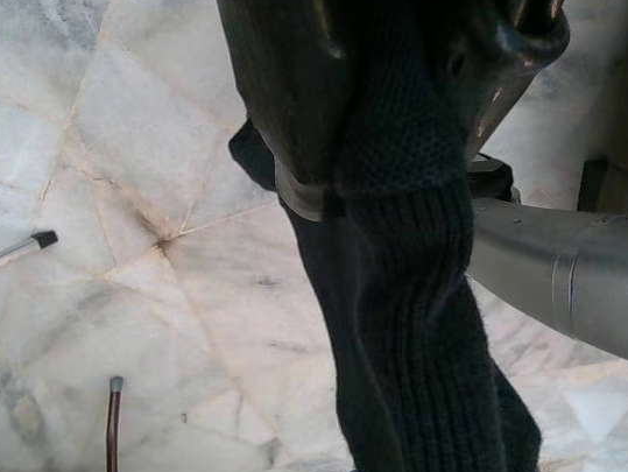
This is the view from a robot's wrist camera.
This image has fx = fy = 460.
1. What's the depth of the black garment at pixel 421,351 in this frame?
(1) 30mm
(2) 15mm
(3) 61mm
3
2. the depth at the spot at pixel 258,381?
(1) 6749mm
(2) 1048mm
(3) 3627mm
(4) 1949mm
2
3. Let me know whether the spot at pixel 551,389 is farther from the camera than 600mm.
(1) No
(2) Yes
2
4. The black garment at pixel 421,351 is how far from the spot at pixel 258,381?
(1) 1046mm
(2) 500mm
1
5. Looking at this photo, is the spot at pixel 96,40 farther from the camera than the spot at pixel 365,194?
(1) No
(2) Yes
2
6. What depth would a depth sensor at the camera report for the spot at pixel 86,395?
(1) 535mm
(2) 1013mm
2
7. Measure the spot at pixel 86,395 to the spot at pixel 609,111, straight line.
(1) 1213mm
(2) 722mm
1
